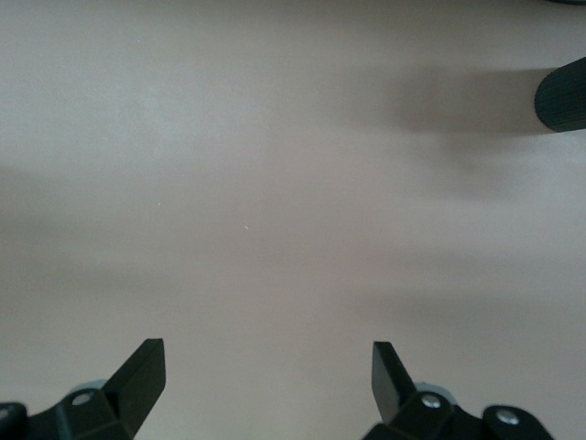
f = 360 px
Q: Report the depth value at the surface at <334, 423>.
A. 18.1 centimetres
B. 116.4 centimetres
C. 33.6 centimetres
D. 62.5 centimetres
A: D. 62.5 centimetres
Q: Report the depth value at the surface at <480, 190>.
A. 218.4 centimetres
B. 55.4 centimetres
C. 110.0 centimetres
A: B. 55.4 centimetres
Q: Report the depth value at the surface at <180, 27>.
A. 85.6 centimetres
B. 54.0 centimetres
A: B. 54.0 centimetres
